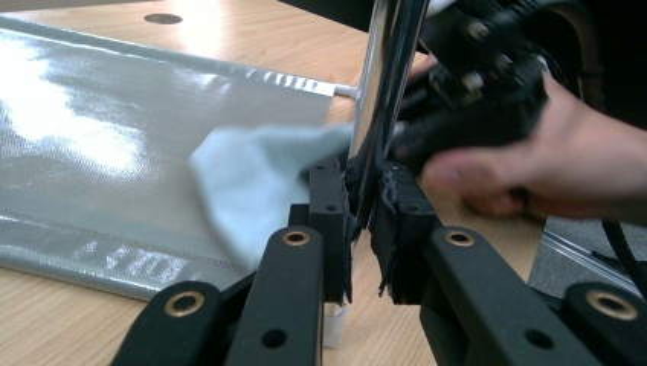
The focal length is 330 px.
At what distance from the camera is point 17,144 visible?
0.717 ft

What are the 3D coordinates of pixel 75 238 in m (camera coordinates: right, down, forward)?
(-0.128, 0.029, 0.170)

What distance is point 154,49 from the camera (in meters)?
0.355

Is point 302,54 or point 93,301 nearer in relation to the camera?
point 93,301

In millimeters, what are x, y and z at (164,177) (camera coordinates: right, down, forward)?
(-103, -3, 215)

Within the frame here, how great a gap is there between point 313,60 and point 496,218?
0.948ft

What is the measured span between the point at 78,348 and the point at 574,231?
5.127 feet

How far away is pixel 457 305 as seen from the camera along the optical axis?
2.35 inches

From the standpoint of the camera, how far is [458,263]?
6.5cm

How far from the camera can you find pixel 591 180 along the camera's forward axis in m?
0.171

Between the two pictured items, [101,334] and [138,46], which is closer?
[101,334]

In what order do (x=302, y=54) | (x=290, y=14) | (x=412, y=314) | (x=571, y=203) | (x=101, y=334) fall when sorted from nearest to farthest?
(x=101, y=334)
(x=412, y=314)
(x=571, y=203)
(x=302, y=54)
(x=290, y=14)

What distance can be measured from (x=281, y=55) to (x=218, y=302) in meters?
0.397

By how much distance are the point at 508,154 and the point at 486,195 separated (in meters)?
0.046

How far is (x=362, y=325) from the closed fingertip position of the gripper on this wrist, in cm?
7.6

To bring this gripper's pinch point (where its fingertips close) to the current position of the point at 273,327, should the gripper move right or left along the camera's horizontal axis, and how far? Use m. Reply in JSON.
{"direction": "left", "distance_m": 0.018}

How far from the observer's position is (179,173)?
0.722 feet

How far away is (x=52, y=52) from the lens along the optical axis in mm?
328

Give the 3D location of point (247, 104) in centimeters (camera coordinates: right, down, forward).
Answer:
(-6.8, -7.1, 30.3)

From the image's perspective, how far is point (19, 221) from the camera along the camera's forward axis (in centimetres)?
17.3

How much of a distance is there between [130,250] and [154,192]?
44 millimetres

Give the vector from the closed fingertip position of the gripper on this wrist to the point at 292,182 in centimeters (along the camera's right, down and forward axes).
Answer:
(-2.8, -0.7, 8.1)

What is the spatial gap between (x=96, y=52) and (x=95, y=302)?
1.000 feet

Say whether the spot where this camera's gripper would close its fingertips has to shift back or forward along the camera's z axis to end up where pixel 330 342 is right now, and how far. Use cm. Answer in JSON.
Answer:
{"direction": "forward", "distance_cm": 3.6}

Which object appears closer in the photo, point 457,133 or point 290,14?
point 457,133

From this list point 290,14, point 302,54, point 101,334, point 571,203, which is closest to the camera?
point 101,334

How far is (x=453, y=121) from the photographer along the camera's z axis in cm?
15.7
